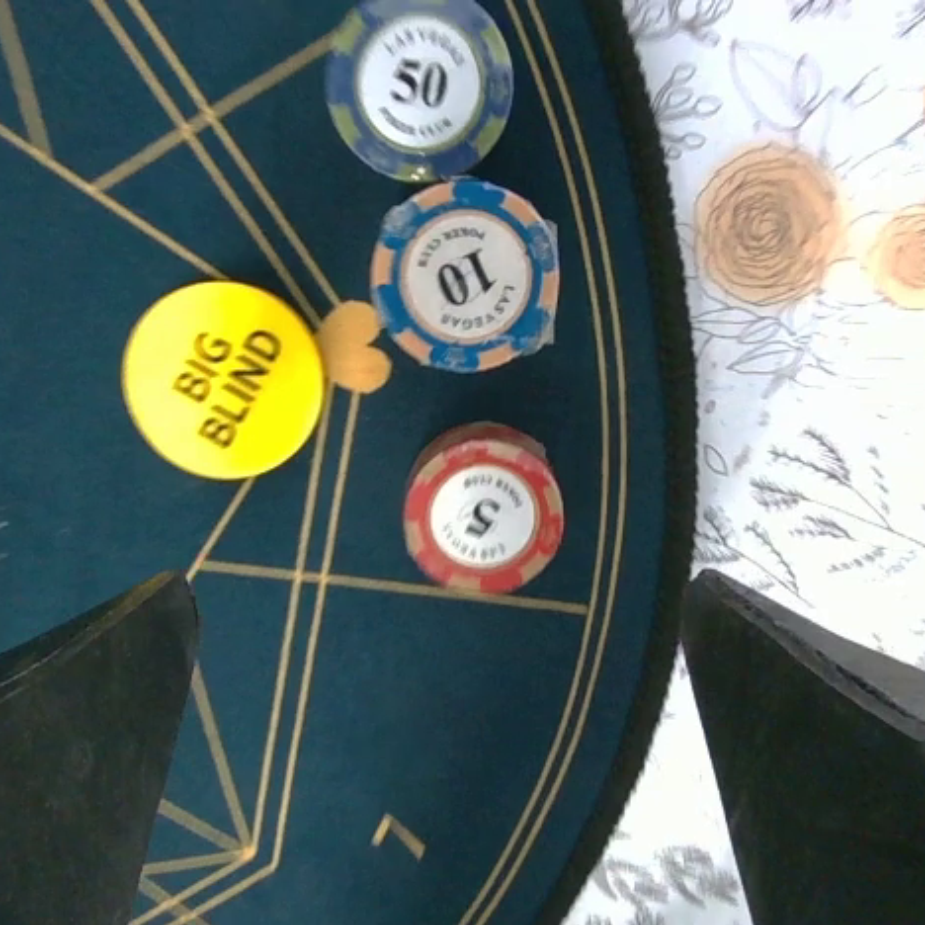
Given the gripper's current pointing direction, how far ahead of the fingertips is the yellow Big Blind button at column 226, row 384, in millimetres? Digits only.

77

how much further forward from the jaw tips to the red chip at column 483, row 503
(Unit: millimetres) Digits only.

51

does the tool need to go right to center on the red chip at column 483, row 503

yes

how much do we shift the wrist sideways to center the fingers on the yellow Big Blind button at column 226, row 384
(Unit: millimetres) Digits only. Use signs: + is right.

-54

